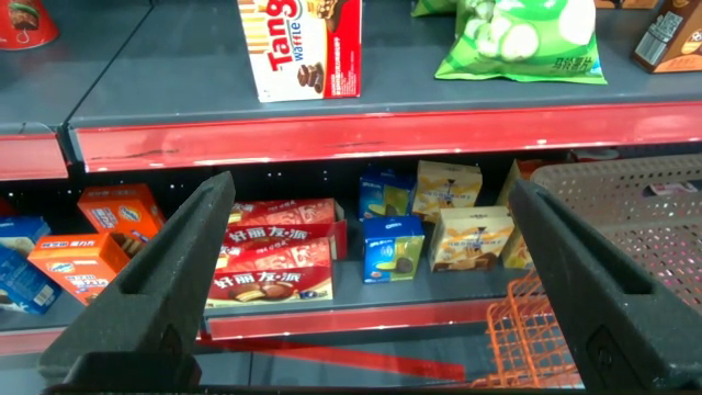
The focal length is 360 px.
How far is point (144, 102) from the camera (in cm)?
32.0
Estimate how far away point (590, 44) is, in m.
0.329
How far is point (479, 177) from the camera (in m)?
0.619
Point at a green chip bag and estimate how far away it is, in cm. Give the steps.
Location: (524, 38)
Edge pixels: (456, 38), (596, 42)
Size in pixels = sqrt((596 - 456)^2 + (42 - 38)^2) = 140 px
Real size ≈ 12.9 cm
Depth = focal length * real size / size in pixels = 360 * 12.9 / 140 = 33.2 cm
